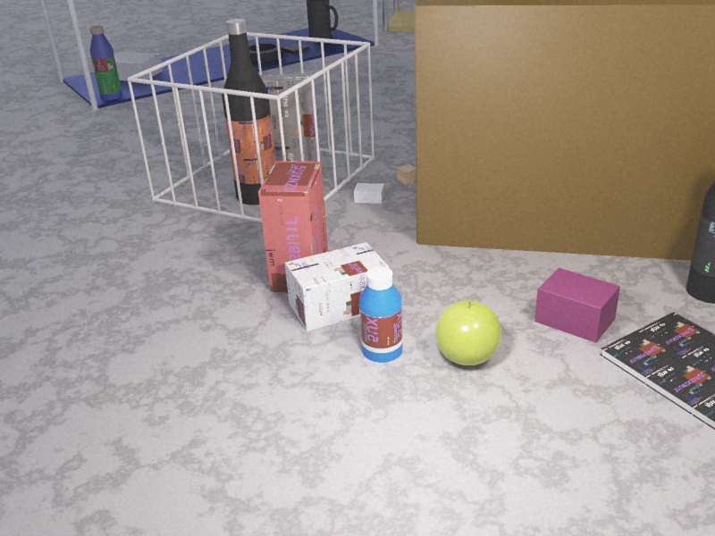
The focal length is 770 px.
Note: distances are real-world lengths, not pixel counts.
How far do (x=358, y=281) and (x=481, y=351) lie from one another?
193mm

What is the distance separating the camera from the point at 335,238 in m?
1.203

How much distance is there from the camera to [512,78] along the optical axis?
1.015m

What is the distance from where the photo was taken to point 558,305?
953 millimetres

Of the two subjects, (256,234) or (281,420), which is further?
(256,234)

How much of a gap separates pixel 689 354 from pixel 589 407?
15.4 centimetres

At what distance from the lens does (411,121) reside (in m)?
1.628

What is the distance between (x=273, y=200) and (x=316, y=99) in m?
0.838

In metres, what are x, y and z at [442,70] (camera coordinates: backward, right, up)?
(-1.028, 0.114, 0.265)

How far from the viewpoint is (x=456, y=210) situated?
1132mm

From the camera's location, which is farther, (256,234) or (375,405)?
(256,234)

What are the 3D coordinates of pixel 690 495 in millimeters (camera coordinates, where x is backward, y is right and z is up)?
(-733, 318, -217)

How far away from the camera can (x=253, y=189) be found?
1.305m

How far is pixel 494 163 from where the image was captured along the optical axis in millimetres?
1081

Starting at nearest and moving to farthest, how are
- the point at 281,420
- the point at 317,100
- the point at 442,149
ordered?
the point at 281,420 < the point at 442,149 < the point at 317,100

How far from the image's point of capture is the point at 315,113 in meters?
1.228

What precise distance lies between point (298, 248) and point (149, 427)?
31.2 cm

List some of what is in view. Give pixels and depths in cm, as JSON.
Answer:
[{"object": "box", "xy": [292, 216], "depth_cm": 101.1}, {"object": "block", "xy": [369, 193], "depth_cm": 129.6}, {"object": "bottle", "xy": [381, 317], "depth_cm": 89.6}]
